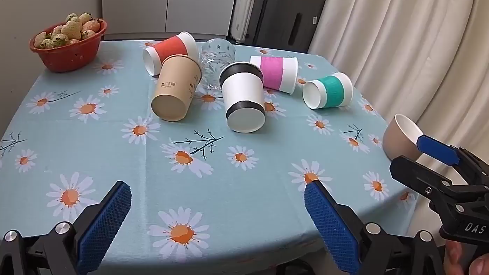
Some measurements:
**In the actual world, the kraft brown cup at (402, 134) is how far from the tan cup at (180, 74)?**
The segment joining the kraft brown cup at (402, 134) and the tan cup at (180, 74) has a length of 39.6 cm.

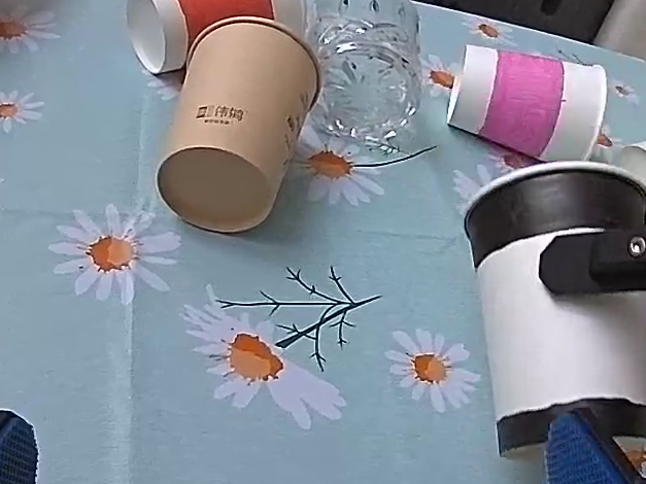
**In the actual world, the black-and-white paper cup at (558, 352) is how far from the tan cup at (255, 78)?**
The segment joining the black-and-white paper cup at (558, 352) and the tan cup at (255, 78) has a length of 17.4 cm.

